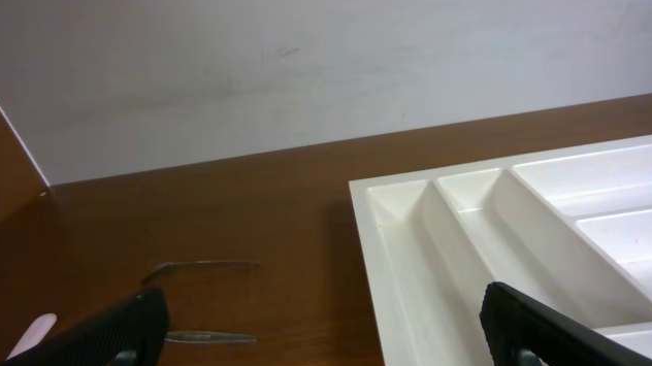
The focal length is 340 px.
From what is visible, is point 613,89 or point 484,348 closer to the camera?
point 484,348

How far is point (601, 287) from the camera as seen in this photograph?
0.857 feet

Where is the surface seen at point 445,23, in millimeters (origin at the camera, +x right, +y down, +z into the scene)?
(192, -258, 538)

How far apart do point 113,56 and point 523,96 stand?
0.71 metres

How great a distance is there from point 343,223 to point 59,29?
1.761 ft

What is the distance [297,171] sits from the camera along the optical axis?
55.2cm

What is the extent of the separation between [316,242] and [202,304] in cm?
13.8

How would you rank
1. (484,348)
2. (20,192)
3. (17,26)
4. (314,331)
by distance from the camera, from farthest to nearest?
(20,192) → (17,26) → (314,331) → (484,348)

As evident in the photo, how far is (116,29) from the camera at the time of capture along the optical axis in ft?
1.72

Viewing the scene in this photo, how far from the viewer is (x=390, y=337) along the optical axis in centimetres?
22.2

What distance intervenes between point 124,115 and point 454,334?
0.61 meters

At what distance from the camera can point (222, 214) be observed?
475 millimetres

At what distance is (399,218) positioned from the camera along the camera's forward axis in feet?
1.31

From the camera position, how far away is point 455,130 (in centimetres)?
59.1

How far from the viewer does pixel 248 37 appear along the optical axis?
1.764ft

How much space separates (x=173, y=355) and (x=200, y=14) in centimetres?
47.6

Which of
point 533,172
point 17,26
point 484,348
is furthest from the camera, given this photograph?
point 17,26

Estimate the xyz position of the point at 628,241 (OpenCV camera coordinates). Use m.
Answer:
(0.282, 0.055, 0.307)

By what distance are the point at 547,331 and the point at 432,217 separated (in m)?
0.32

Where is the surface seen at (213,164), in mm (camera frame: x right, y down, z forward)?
(-211, -35, 627)

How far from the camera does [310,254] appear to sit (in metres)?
0.38

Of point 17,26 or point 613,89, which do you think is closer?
point 17,26

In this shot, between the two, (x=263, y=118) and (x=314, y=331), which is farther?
(x=263, y=118)
